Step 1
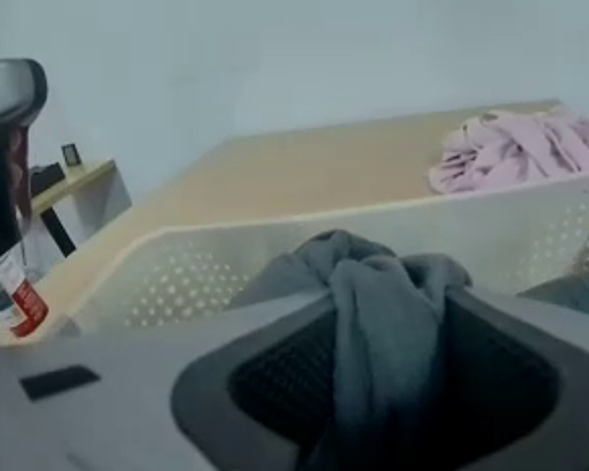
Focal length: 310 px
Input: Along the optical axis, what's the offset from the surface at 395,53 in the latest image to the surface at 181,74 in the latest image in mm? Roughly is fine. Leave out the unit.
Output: 334
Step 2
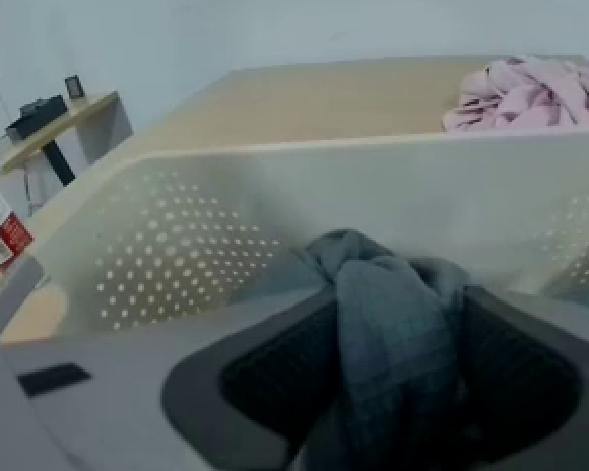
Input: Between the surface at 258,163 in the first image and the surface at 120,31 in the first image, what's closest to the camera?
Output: surface at 258,163 in the first image
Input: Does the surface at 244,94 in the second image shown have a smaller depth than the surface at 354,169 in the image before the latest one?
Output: No.
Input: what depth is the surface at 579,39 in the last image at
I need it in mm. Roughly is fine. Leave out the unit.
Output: 410
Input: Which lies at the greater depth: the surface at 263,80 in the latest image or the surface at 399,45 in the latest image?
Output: surface at 263,80 in the latest image
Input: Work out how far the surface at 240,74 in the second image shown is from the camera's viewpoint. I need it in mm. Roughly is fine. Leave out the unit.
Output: 893
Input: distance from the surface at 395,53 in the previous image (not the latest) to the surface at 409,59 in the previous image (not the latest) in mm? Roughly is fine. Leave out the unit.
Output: 42
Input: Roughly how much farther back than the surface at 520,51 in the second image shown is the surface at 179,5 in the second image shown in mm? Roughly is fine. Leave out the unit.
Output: 356
